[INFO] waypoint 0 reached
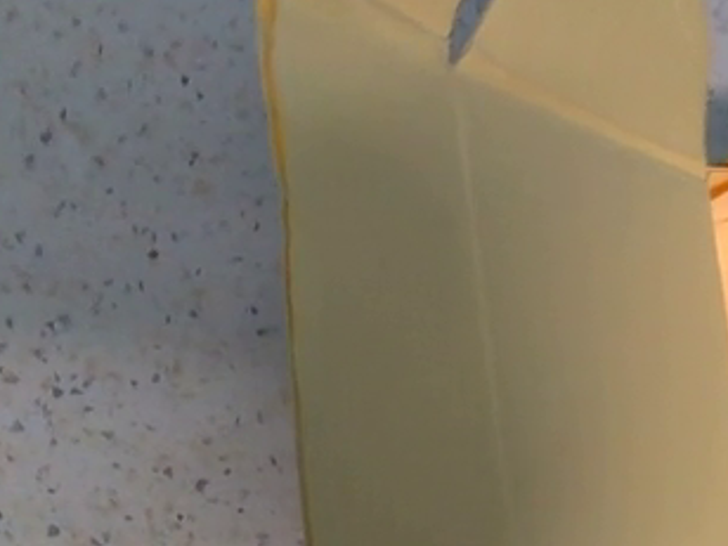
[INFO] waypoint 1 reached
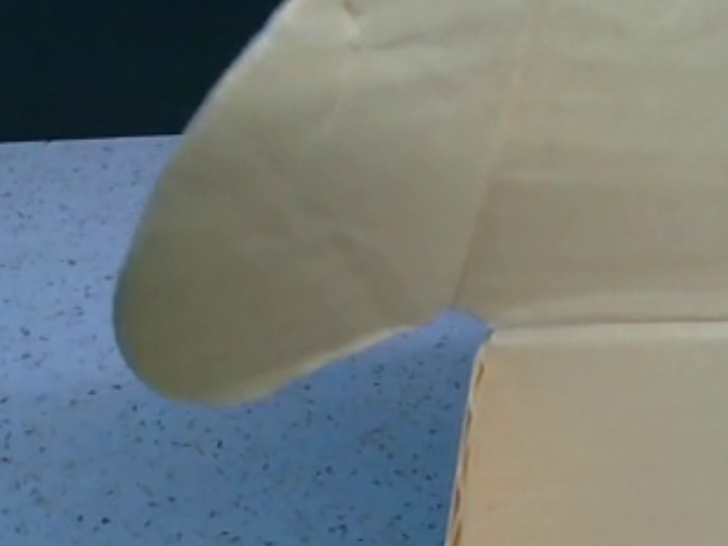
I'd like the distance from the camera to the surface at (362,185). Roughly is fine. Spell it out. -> Sixty-four millimetres.
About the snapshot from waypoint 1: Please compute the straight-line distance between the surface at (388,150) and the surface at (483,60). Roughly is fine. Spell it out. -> Nine millimetres.
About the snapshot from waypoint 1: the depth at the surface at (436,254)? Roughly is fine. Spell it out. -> Seventy millimetres.
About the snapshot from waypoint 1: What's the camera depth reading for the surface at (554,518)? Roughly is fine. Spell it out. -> Eighty-nine millimetres.
